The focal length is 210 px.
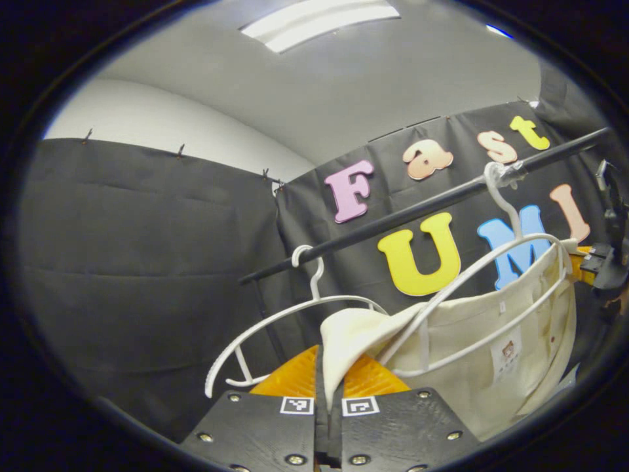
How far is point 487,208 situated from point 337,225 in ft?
2.31

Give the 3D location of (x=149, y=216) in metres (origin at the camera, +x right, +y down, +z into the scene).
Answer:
(-0.681, -0.094, 0.665)

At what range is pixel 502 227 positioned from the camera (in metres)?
0.56

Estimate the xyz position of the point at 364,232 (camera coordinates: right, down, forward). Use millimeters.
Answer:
(65, -5, 268)

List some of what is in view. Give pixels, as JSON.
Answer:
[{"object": "white hanger", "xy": [485, 262]}, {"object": "cream garment", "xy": [498, 354]}]

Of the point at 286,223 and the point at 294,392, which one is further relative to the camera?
the point at 286,223

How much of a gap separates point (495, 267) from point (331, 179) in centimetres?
96.6

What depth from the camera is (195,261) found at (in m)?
0.75

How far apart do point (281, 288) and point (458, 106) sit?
268.7 cm

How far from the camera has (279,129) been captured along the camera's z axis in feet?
7.58

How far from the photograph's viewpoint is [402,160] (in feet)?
3.05

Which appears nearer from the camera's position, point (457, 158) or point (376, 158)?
point (457, 158)

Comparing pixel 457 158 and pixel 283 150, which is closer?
pixel 457 158

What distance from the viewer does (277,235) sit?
3.939 feet

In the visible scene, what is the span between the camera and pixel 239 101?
178.1 cm

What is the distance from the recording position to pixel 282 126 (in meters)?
2.26

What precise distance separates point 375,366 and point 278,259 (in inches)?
40.89

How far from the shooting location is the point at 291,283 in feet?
3.42
